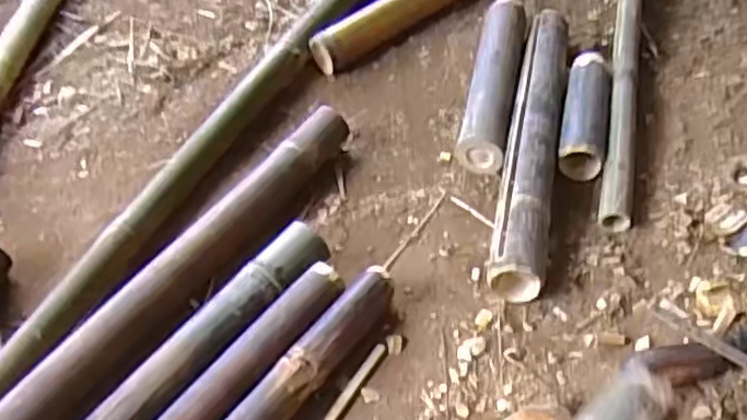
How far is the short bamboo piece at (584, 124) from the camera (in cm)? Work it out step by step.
Edge pixels: (592, 50), (577, 181)
Real size ≈ 18.3 cm
Size in the image = √((592 - 577)² + (181 - 50)²) = 132 px
Focal length ≈ 730 px
Depth = focal length × real size / size in the image = 730 × 18.3 / 132 = 101.2 cm
